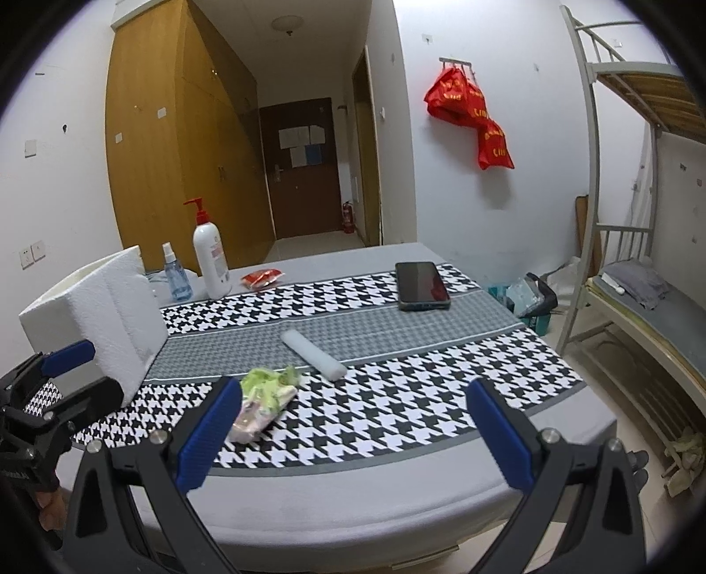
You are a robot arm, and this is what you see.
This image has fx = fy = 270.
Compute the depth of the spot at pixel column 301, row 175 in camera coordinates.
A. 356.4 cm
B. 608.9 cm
A
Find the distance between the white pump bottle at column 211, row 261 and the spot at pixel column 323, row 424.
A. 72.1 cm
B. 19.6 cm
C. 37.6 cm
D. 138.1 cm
C
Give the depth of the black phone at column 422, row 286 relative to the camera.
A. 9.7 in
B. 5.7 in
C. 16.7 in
C
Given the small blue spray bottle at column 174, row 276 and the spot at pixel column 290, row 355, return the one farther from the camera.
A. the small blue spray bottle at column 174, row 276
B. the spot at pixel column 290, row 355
A
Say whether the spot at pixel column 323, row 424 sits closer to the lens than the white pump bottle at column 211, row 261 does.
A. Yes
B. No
A
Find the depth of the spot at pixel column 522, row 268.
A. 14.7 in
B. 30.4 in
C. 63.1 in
C
